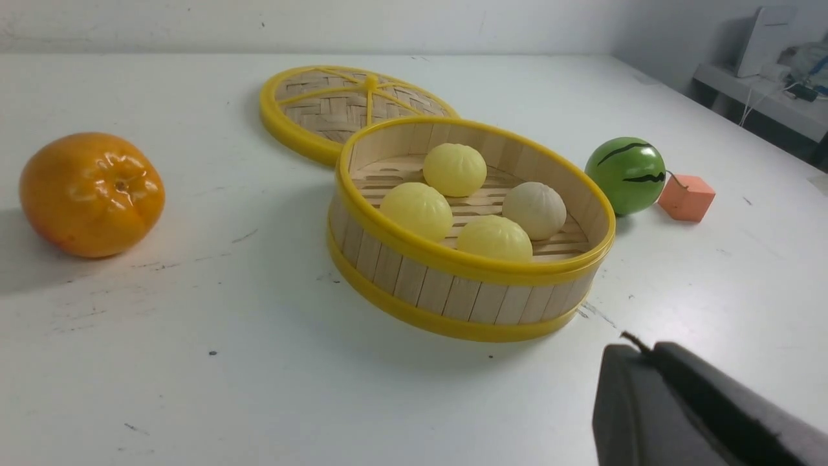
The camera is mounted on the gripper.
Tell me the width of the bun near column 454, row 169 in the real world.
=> 5.5 centimeters.
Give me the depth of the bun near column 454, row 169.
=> 48.3 centimeters.
